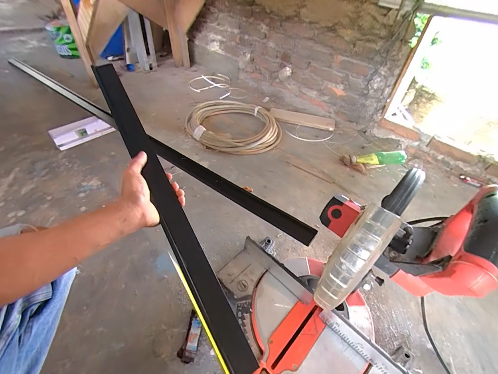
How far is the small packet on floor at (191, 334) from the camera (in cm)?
55.1
